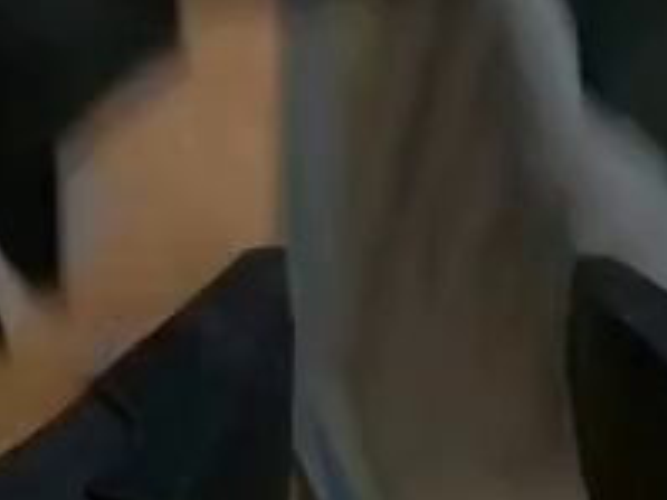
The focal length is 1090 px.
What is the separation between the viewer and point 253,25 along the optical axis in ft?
1.818

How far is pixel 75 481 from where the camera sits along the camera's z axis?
63mm

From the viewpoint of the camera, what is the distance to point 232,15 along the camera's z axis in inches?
21.83

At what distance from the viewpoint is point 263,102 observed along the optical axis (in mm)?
533

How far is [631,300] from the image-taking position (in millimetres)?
90

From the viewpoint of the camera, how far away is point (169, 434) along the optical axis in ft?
0.224

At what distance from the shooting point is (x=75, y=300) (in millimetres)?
468

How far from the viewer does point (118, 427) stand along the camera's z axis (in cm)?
6.9
